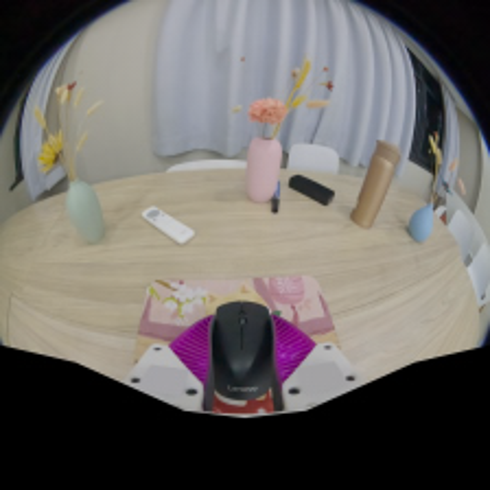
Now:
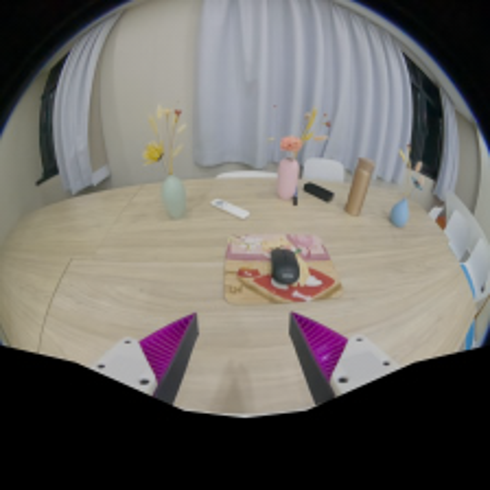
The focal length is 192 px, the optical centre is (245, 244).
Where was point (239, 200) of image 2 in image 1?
[186, 206]
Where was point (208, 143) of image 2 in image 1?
[168, 128]
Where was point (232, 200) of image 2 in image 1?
[176, 206]
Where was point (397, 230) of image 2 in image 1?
[418, 248]
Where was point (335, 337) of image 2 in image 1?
on the gripper
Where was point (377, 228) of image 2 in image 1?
[396, 247]
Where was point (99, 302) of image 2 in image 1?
out of view
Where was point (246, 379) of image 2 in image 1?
out of view
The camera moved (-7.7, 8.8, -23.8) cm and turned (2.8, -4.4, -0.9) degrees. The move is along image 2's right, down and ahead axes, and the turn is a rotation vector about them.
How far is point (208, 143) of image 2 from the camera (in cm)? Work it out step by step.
In image 1: (168, 128)
Lens distortion: too large to triangulate
Depth ≈ 99.4 cm
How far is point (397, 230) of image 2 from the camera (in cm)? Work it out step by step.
In image 1: (418, 248)
Lens distortion: too large to triangulate
Depth ≈ 57.0 cm
